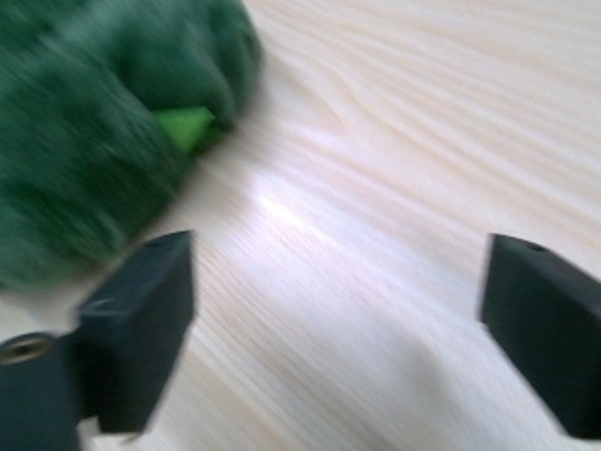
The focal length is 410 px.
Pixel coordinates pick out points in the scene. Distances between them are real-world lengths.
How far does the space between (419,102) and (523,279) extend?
0.387ft

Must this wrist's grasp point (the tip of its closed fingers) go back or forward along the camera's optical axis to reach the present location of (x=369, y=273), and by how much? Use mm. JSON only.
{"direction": "forward", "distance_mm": 27}

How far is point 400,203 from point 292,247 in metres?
0.044

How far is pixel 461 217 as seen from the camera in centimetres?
14.9

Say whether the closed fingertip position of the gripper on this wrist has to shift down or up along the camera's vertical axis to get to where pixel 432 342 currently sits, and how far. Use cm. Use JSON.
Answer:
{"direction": "down", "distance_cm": 3.0}

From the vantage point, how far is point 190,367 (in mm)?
125

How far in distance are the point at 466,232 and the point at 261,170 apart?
81 mm

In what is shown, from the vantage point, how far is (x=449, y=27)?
0.678 feet

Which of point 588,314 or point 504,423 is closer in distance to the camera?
point 588,314

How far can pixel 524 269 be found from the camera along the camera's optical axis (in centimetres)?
8.2

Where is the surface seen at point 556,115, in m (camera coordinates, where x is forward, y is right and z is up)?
(0.173, 0.109, 0.047)

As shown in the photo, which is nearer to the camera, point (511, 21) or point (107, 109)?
point (107, 109)

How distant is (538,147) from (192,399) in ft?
0.521

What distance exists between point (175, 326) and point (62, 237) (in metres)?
0.068

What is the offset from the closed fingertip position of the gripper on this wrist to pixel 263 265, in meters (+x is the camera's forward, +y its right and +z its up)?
(0.030, -0.021, -0.008)

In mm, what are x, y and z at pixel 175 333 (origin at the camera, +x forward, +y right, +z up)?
(82, -25, -22)

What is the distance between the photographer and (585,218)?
0.483 feet

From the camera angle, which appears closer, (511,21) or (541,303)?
(541,303)

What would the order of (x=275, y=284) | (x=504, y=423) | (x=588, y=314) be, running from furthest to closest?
(x=275, y=284), (x=504, y=423), (x=588, y=314)

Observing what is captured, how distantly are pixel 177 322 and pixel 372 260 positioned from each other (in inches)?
3.07

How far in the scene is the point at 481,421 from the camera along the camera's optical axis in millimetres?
115

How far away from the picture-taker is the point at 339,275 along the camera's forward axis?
5.49 inches

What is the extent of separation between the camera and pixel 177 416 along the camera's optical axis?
0.388ft

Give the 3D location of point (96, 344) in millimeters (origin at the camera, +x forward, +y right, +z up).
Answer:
(61, -31, -18)

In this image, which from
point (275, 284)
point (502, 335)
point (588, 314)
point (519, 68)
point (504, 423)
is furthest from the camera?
point (519, 68)

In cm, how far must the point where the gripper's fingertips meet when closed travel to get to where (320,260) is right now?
3.1

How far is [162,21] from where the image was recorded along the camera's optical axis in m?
0.136
